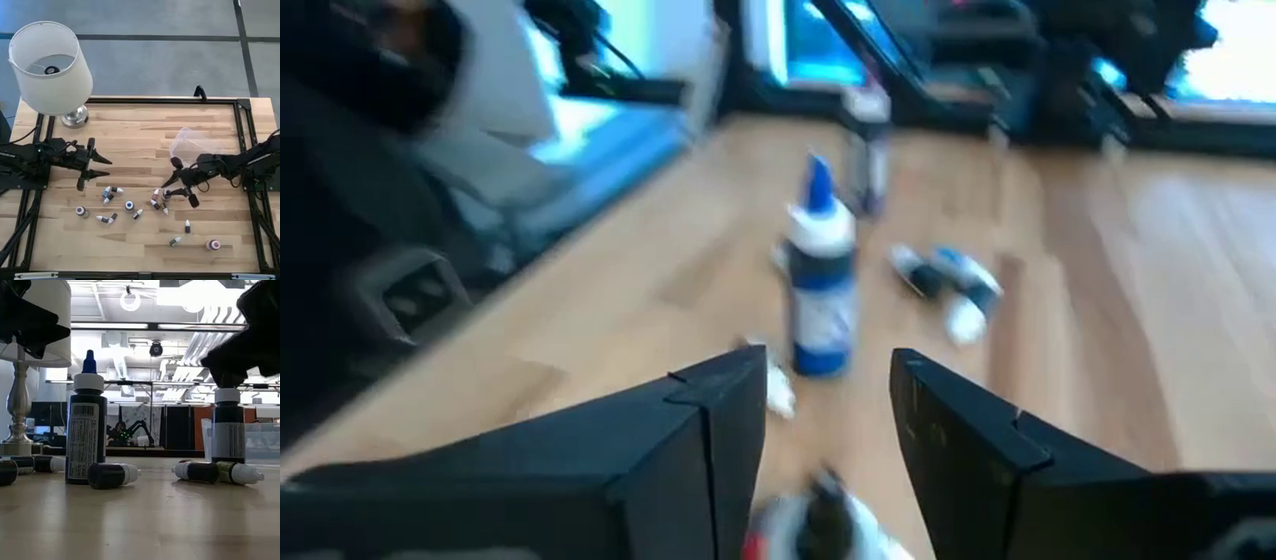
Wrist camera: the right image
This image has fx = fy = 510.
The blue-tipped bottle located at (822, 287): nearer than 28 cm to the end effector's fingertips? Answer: Yep
